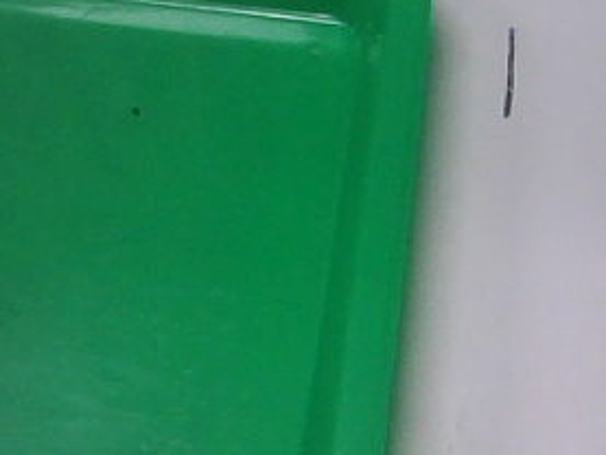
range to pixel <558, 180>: 35.1 cm
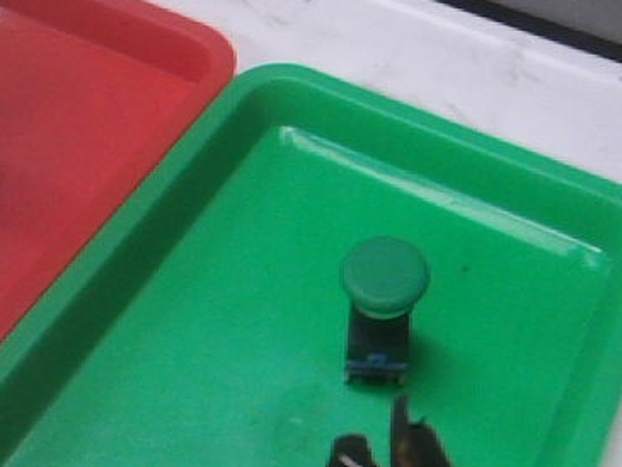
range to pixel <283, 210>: 47.1 cm
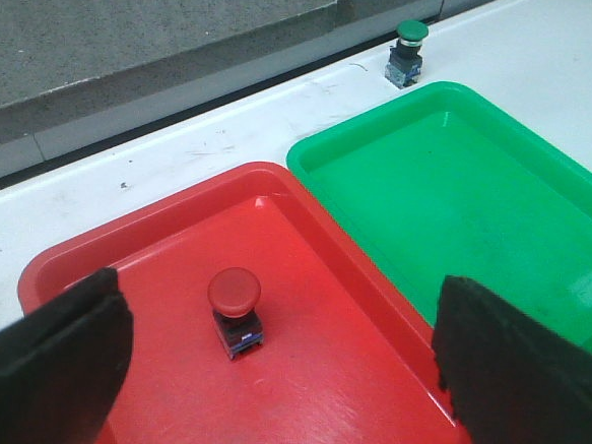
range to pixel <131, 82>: 50.0 cm
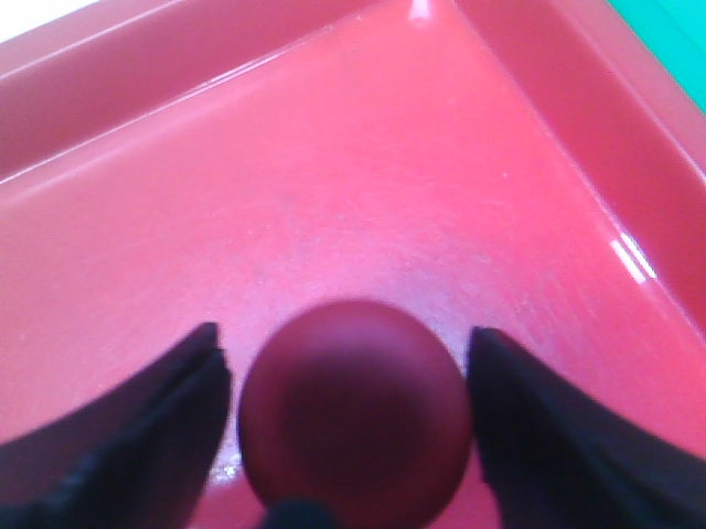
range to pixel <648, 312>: 16.5 cm
